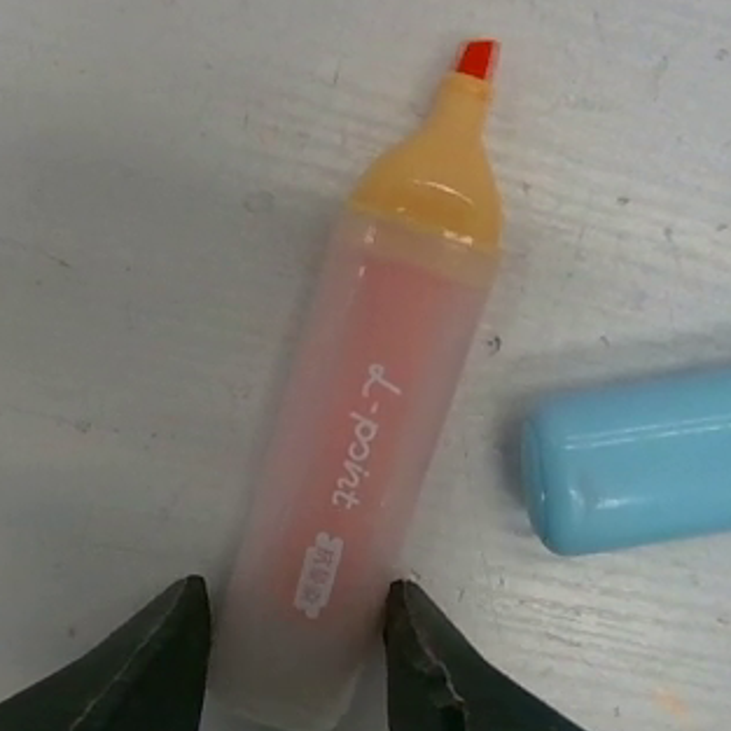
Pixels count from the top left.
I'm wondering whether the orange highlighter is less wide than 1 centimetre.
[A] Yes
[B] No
B
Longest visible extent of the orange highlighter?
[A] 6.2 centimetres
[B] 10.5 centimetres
B
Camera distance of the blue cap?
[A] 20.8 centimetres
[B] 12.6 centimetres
B
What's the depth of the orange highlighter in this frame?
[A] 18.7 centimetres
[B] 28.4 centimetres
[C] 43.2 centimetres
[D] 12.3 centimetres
D
